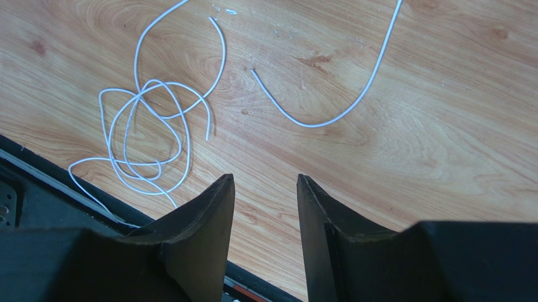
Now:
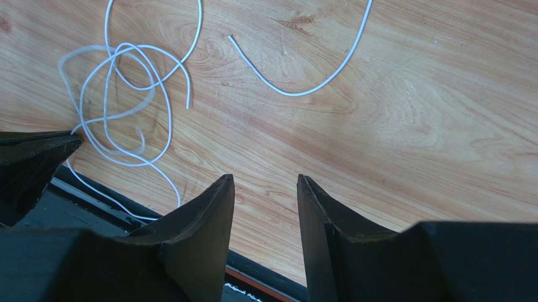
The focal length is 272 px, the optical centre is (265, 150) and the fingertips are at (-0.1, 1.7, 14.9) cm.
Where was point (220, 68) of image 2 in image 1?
[241, 98]
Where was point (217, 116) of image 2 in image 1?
[236, 142]
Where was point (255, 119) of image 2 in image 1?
[271, 146]
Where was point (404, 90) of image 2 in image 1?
[413, 127]
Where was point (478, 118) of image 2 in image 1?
[481, 155]
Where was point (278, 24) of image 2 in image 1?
[298, 61]
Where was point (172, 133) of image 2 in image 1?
[190, 155]
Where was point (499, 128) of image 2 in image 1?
[500, 166]
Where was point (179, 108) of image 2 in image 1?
[200, 132]
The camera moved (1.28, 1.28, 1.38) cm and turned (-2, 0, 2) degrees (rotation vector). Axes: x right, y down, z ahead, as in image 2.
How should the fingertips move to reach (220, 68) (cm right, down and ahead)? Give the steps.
In image 1: (241, 98)
Lens distortion: small
Corrected for the turn = (241, 98) rotated by (2, 0, -2) degrees = (239, 89)
Parallax in y = 89 - 68 = 21 px
Pixels from centre = 89 - 150 = -61 px
Depth = (focal length * move down - pixels from centre * move ahead) / parallax = (272 * 1.28 - (-61) * 1.38) / 21 = (348.16 - (-84.18)) / 21 = 432.34 / 21 = 20.6 cm
Right of the camera = (x - centre x) * depth / focal length = (220 - 265) * 20.6 / 272 = -3.4 cm
Down from the camera = (y - centre y) * depth / focal length = (68 - 150) * 20.6 / 272 = -6.2 cm
From the fingertips = (right, down, depth) - fingertips = (-3.4, -6.2, 20.6) - (-0.1, 1.7, 14.9) = (-3.3, -7.9, 5.7) cm
Between the fingers? no
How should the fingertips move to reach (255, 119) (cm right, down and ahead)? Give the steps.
In image 1: (271, 146)
Lens distortion: small
Corrected for the turn = (271, 146) rotated by (2, 0, -2) degrees = (271, 136)
Parallax in y = 136 - 119 = 17 px
Pixels from centre = 136 - 150 = -14 px
Depth = (focal length * move down - pixels from centre * move ahead) / parallax = (272 * 1.28 - (-14) * 1.38) / 17 = (348.16 - (-19.32)) / 17 = 367.48 / 17 = 21.6 cm
Right of the camera = (x - centre x) * depth / focal length = (255 - 265) * 21.6 / 272 = -0.8 cm
Down from the camera = (y - centre y) * depth / focal length = (119 - 150) * 21.6 / 272 = -2.5 cm
From the fingertips = (right, down, depth) - fingertips = (-0.8, -2.5, 21.6) - (-0.1, 1.7, 14.9) = (-0.7, -4.2, 6.7) cm
Between the fingers? no
